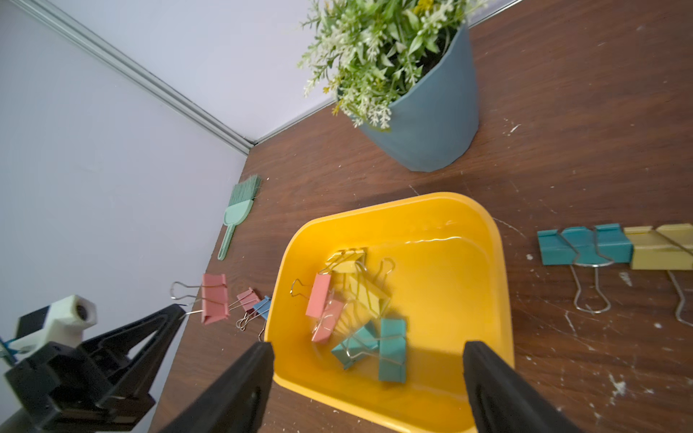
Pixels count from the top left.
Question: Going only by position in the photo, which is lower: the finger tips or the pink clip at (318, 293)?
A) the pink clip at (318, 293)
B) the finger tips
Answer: B

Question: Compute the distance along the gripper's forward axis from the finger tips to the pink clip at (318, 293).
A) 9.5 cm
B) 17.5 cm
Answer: B

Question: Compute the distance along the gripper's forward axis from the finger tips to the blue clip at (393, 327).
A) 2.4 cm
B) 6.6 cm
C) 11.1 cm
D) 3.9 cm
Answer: C

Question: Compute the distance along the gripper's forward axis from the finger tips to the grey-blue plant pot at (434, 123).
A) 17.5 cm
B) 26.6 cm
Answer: A

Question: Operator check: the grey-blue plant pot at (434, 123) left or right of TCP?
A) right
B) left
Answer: A

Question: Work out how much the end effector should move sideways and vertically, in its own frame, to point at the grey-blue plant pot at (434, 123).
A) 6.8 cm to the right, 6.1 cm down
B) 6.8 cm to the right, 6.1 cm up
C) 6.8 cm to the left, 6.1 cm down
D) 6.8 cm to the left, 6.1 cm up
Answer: B

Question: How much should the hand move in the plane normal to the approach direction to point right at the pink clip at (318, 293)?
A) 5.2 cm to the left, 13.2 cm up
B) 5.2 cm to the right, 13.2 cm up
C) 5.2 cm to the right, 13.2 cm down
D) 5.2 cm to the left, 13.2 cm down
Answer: D

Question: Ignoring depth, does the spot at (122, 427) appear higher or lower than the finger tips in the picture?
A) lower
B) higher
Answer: A

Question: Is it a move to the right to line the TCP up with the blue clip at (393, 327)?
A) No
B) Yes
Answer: B

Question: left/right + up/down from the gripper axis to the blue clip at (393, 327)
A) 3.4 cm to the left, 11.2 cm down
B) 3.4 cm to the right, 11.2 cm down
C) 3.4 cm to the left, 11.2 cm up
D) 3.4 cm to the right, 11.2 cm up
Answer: B

